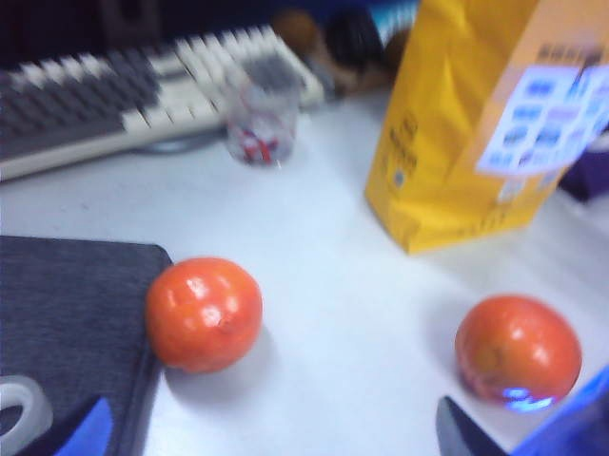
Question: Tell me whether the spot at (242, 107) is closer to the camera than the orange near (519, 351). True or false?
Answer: false

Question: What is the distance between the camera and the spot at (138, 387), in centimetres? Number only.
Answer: 27.3

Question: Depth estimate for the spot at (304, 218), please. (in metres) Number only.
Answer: 0.429

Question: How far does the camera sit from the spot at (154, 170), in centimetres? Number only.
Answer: 45.6

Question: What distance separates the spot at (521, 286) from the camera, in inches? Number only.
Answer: 15.5

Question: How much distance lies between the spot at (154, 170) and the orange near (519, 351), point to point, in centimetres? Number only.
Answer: 37.5

